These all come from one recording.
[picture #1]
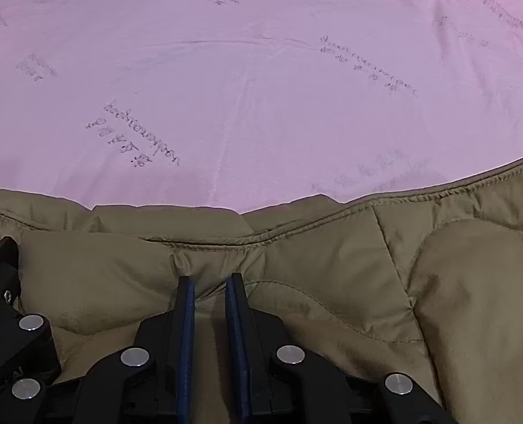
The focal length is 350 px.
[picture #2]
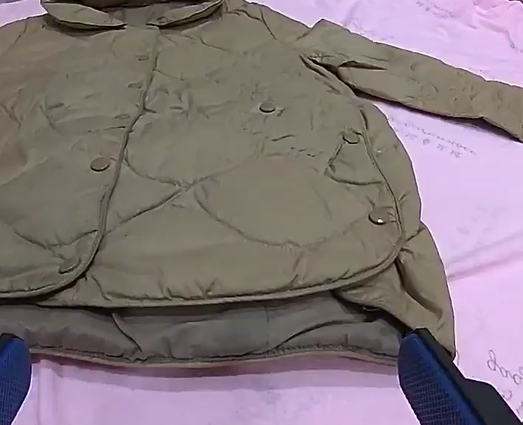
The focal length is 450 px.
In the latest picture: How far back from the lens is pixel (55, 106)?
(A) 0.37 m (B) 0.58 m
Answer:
A
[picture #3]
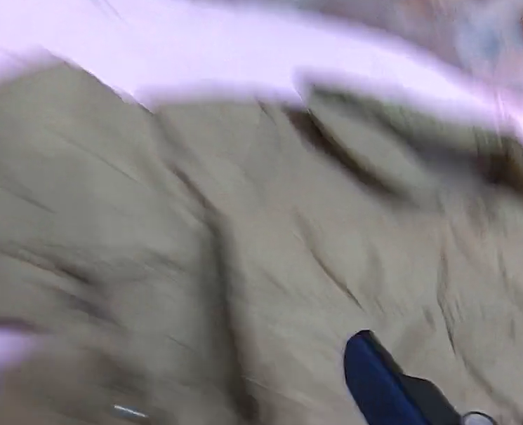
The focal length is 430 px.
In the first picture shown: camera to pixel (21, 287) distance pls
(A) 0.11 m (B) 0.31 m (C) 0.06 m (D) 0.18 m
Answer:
A
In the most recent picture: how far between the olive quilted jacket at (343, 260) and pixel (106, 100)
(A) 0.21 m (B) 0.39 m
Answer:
A
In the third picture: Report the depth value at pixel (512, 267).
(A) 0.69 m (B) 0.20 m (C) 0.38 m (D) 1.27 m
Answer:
C
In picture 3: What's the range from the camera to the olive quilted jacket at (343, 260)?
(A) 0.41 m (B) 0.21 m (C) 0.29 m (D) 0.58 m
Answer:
C
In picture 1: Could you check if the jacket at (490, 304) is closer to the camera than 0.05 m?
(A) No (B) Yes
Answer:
A
